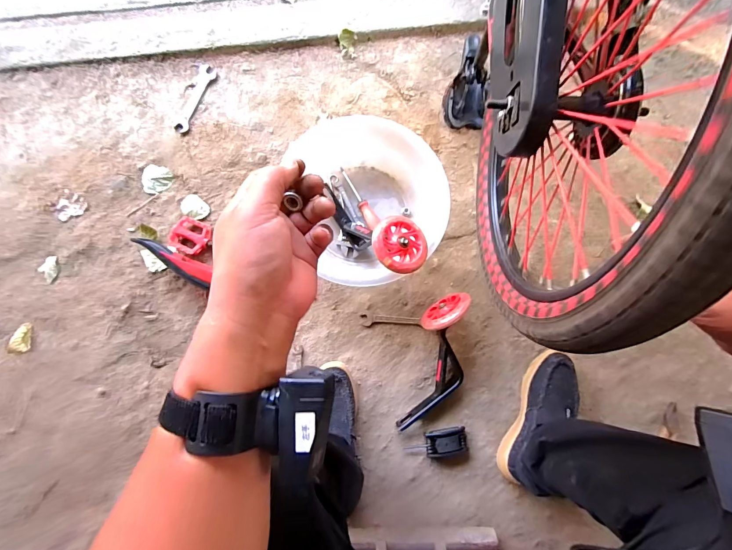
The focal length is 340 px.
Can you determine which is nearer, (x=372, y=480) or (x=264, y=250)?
(x=264, y=250)

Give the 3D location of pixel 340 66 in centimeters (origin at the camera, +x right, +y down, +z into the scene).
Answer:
(-6.3, -51.2, 83.2)

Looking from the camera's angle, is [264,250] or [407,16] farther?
[407,16]

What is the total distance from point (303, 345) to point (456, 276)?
14.41 inches

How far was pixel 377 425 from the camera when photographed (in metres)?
0.720

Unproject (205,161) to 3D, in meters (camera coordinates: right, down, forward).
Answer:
(-0.374, -0.265, 0.791)

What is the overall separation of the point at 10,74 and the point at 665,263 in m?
1.209

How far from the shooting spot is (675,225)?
191 mm

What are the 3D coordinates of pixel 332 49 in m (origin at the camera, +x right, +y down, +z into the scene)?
(-0.081, -0.553, 0.827)

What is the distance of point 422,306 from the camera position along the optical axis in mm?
757

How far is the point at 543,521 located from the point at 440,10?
1.153 meters

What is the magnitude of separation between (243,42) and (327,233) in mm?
794

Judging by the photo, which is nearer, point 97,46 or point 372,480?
point 372,480

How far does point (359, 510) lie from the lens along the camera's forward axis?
2.244ft

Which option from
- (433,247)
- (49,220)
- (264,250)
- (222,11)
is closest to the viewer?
(264,250)

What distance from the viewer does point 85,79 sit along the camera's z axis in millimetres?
773

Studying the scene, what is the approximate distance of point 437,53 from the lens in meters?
0.848

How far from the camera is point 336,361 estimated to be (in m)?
0.713

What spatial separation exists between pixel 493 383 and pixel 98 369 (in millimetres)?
824

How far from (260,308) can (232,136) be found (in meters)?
0.714

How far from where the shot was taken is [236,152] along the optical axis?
79.6 centimetres

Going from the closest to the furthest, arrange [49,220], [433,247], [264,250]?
[264,250] → [433,247] → [49,220]

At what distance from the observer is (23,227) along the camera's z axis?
72.8cm
